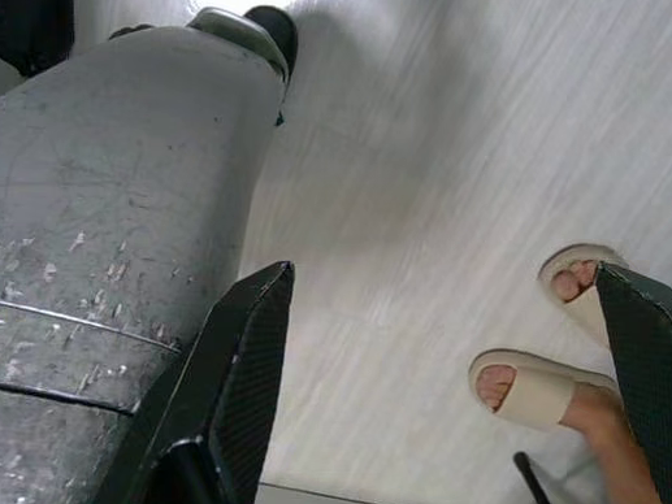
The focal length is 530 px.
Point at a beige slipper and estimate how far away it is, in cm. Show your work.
Pixel: (540, 394)
Opposite edges: (529, 427), (549, 359)
Size in pixels = sqrt((549 - 529)**2 + (427 - 359)**2) = 71 px
True size ~ 9.9 cm
Distance from the camera = focal length * true size / size in pixels = 530 * 9.9 / 71 = 73.9 cm
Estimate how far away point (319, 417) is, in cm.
75.5
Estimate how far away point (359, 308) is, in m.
0.698
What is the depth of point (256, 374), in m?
0.081
